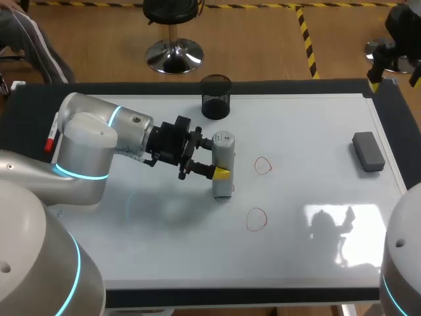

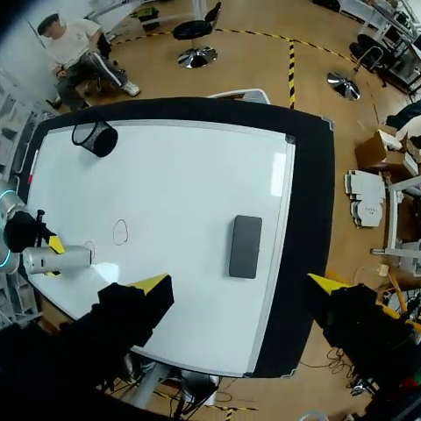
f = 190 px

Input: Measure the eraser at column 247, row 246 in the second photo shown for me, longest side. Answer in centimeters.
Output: roughly 10.7 cm
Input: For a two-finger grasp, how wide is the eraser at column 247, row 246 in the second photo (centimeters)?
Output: roughly 5.0 cm
